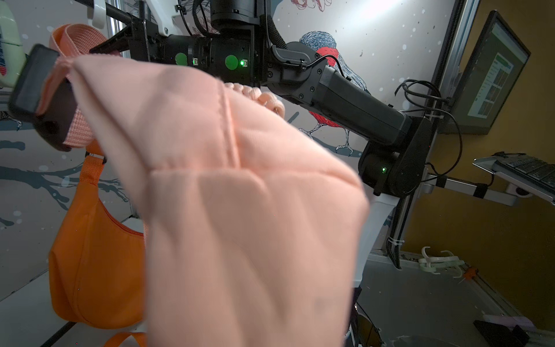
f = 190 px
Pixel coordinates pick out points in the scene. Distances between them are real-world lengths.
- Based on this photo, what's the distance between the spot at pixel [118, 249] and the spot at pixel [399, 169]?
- 49.1 cm
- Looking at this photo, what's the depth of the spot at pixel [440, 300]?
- 56.4 cm
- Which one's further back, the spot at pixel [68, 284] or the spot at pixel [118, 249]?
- the spot at pixel [118, 249]
